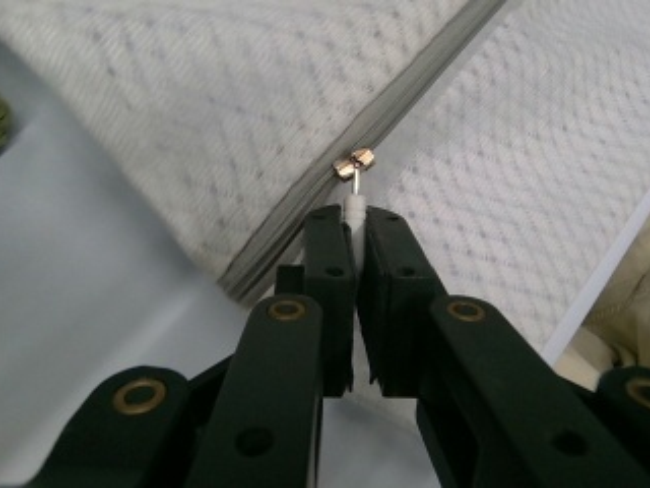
> Find the distance between the surface at (171, 151) and the camera. [mm]
~114 mm.
> For the surface at (391, 334) and the surface at (470, 53), which is farther from the camera?
The surface at (470, 53).
> Tell me how far it is between the surface at (171, 151) and the surface at (112, 147). [mm]
~15 mm.
> Estimate the distance that separates the surface at (295, 114) and the surface at (41, 161). [mm]
~69 mm.
> what depth is the surface at (112, 147) at
[mm]
~114 mm.
